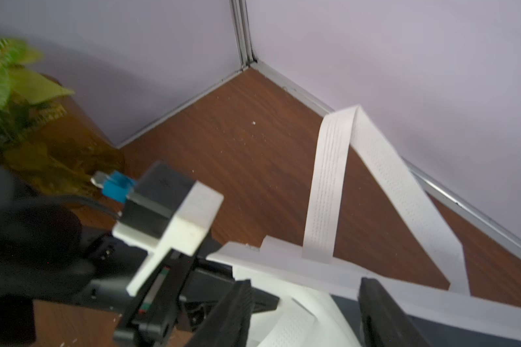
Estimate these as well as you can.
[INFO] the white tape strip seen at (338, 123) offset left or right of the fingertips: 3.1 cm to the right.
[INFO] Vertical direction from the gripper's centerline to the white tape strip seen at (338, 123) in wrist view: Up.
[INFO] fingertip plane to the white tape strip seen at (338, 123): 11.6 cm.
